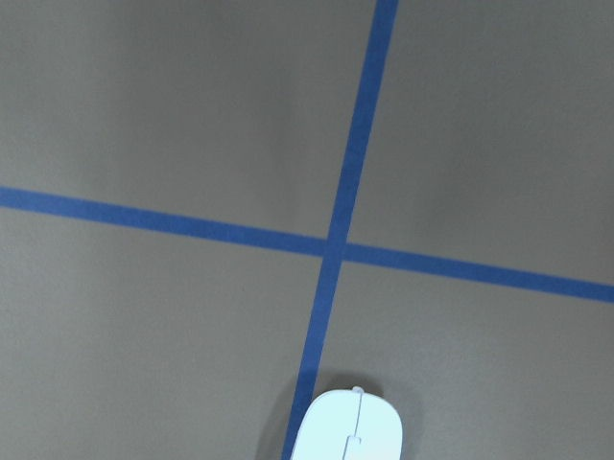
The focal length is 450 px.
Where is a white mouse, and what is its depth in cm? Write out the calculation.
Location: (348, 424)
Opposite edges: (301, 423), (400, 423)
Span in the image = 400 − 301 = 99 px
Actual span ≈ 5.3 cm
Depth = focal length × actual span ÷ span in the image = 450 × 5.3 ÷ 99 = 24.1 cm
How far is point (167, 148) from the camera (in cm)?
20.8
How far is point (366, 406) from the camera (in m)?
0.233
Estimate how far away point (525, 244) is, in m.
0.233
